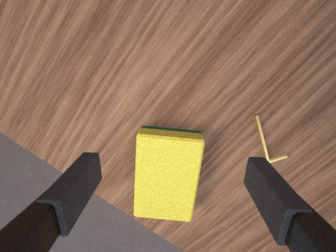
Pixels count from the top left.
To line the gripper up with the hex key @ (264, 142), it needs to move nine centimetres right.
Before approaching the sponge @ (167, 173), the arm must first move one centimetre left and five centimetres down.
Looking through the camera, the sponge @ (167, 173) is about seventeen centimetres away.
